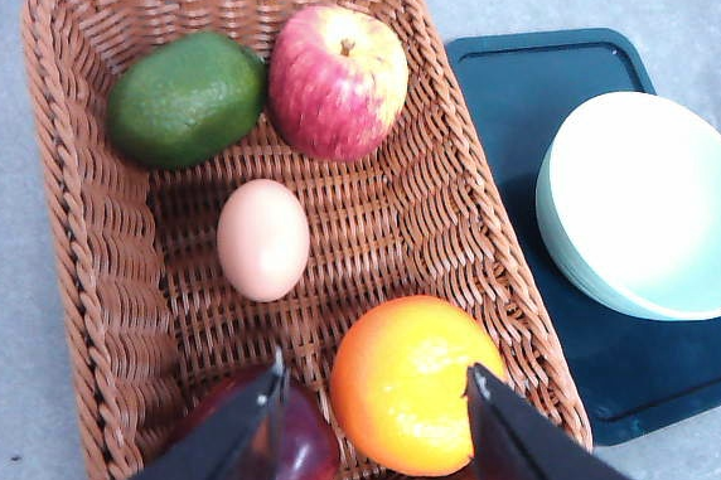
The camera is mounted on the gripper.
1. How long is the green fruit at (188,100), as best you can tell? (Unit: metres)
0.080 m
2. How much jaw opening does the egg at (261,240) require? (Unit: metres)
0.042 m
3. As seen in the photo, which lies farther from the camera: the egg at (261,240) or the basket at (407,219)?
The basket
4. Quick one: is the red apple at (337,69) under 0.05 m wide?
No
